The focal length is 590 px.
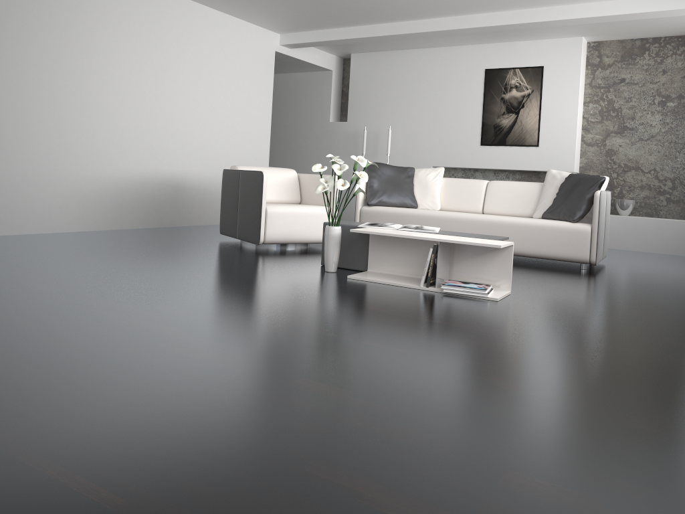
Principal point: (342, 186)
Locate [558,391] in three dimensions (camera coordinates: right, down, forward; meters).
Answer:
(0.69, 0.65, 1.88)

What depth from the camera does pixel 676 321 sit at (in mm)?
3040

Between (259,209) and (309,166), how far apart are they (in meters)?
4.35

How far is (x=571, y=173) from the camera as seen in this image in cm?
534

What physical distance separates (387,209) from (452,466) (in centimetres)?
435

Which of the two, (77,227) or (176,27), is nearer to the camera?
(77,227)

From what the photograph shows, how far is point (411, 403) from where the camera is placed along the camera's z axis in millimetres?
1703

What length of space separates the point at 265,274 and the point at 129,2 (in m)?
3.55

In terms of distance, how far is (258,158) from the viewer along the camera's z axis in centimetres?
761

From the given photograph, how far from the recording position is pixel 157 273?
3564 millimetres

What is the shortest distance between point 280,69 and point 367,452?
8153 mm

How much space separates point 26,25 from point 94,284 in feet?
9.67

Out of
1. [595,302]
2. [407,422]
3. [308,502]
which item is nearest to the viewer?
[308,502]

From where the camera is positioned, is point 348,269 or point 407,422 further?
point 348,269

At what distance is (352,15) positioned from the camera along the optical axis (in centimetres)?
671

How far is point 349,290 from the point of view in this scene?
133 inches

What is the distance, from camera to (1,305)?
257cm

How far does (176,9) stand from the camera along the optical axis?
6.33 meters

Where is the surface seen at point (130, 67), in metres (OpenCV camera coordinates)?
(-2.12, -1.19, 5.87)

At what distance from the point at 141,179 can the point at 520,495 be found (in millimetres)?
5461

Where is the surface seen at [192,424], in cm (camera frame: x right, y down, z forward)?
(-38, 60, 148)

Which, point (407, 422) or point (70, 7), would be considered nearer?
point (407, 422)

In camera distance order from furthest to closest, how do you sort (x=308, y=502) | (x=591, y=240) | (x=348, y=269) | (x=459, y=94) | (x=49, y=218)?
(x=459, y=94) → (x=49, y=218) → (x=591, y=240) → (x=348, y=269) → (x=308, y=502)
